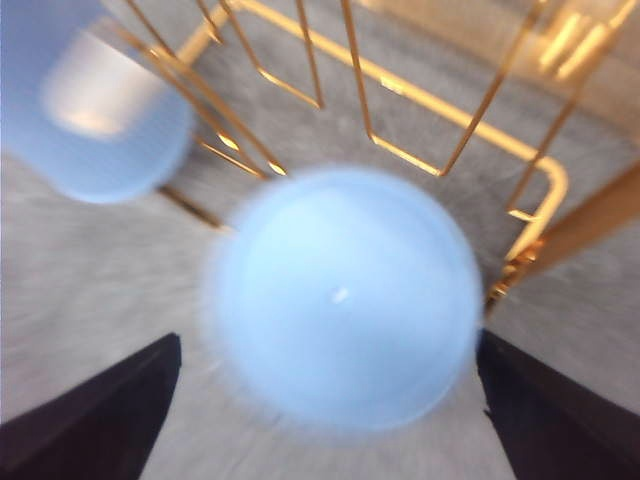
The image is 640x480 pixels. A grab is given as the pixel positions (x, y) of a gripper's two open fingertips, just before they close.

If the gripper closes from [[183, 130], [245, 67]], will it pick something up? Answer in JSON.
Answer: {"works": true}

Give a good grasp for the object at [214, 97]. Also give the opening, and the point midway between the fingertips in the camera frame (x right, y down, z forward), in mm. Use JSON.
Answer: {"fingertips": [[184, 102], [217, 69]], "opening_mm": 28, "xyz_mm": [-77, -92, 274]}

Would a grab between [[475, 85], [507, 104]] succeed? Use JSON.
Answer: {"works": true}

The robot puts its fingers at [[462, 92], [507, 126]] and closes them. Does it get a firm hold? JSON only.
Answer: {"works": true}

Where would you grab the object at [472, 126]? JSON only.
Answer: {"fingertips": [[461, 100], [505, 120]]}

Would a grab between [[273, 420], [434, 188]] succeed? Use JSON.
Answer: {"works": true}

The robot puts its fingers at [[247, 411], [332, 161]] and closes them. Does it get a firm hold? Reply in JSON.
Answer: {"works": true}

